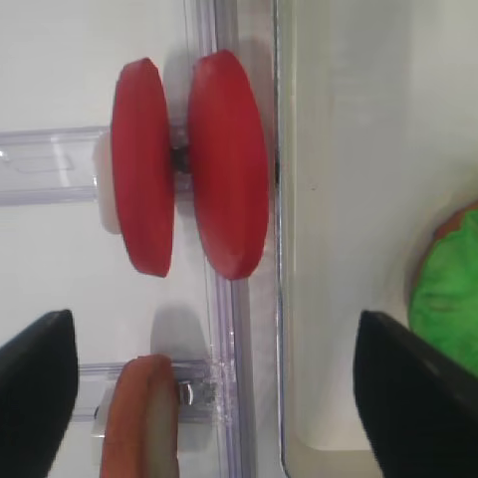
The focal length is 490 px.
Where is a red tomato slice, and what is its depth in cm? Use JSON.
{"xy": [140, 129], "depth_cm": 15.3}
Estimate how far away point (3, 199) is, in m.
0.240
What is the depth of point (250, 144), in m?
0.150
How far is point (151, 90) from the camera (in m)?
0.174
